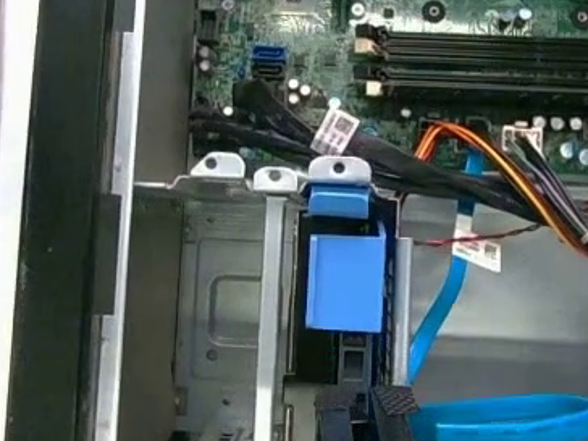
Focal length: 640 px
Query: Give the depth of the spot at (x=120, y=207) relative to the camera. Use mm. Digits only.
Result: 173
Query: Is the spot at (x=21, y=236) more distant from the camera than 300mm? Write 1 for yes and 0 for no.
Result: 0
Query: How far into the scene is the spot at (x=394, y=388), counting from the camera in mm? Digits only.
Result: 165
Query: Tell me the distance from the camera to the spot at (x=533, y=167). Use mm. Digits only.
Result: 269
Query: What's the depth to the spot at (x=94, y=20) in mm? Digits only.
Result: 167
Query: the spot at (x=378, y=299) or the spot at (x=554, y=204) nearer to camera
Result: spot at (x=378, y=299)
